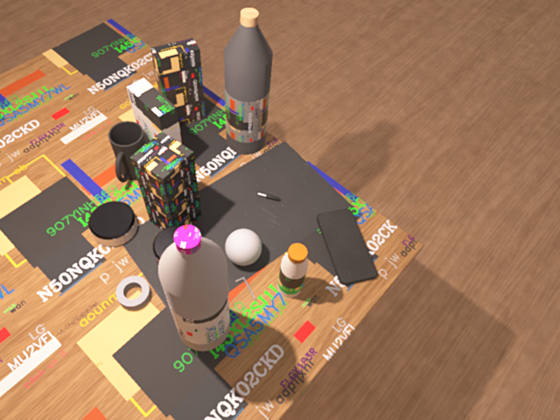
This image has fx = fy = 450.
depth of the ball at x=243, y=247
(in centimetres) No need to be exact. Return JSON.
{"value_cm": 78}
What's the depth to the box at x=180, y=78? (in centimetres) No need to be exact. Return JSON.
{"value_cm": 90}
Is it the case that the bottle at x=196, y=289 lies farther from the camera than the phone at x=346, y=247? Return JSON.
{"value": false}
